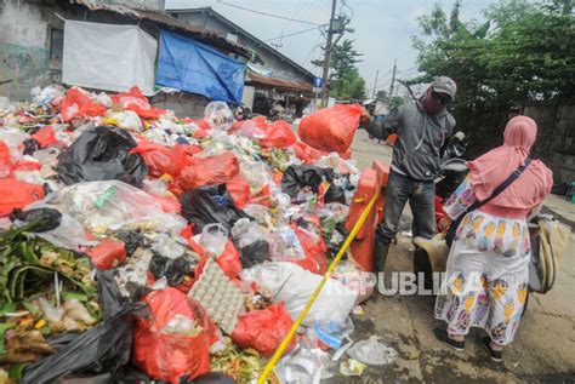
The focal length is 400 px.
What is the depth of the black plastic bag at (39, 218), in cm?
243.7
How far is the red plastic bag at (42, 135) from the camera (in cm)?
464.6
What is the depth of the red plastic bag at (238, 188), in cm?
404.3
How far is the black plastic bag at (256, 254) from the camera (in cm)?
304.3
